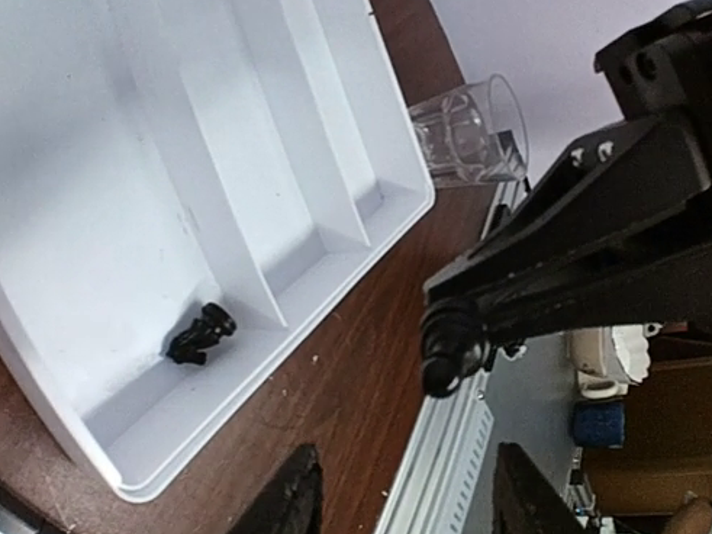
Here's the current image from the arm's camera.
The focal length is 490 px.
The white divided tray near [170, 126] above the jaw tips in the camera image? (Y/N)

Y

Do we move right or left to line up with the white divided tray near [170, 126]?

left

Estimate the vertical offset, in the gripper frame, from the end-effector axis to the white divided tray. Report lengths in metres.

up: 0.042

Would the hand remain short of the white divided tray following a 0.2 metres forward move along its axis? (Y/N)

N

